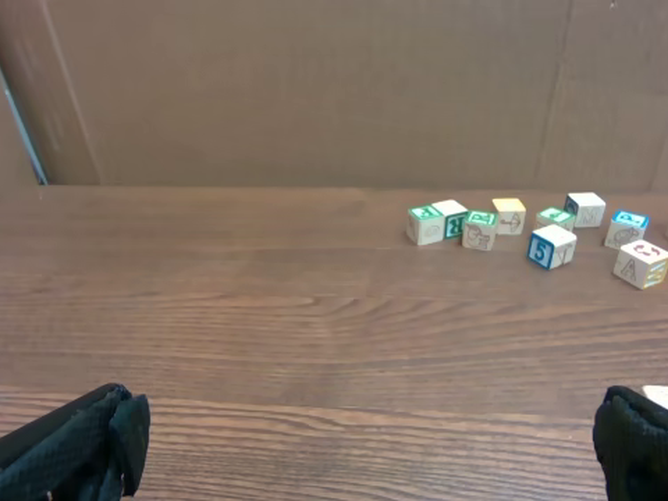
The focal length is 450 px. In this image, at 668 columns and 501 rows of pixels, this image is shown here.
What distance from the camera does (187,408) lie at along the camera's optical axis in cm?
30.6

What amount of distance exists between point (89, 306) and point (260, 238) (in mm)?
178

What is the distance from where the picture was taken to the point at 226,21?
554mm

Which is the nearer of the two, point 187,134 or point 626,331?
point 626,331

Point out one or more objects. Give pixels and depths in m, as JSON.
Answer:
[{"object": "cardboard wall", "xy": [326, 84], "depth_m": 0.571}, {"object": "loose cubes", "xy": [560, 234], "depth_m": 0.417}]

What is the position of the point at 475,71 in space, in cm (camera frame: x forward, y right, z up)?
(53.0, 16.8, 21.3)

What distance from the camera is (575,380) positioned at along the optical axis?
306 millimetres

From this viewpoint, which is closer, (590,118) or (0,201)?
(590,118)

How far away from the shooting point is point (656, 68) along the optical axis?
49.5 cm

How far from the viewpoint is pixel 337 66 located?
1.825ft

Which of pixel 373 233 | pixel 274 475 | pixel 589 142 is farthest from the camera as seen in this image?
pixel 589 142

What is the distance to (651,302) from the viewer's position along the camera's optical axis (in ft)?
1.23

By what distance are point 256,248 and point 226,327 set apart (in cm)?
13.0

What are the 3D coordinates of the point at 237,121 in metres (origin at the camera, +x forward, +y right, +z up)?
(0.618, -0.130, 0.174)

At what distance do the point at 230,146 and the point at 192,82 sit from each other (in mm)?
94

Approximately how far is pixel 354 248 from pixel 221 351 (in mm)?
184

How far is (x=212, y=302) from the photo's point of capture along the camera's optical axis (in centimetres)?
40.8

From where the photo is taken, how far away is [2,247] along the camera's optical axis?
0.52m
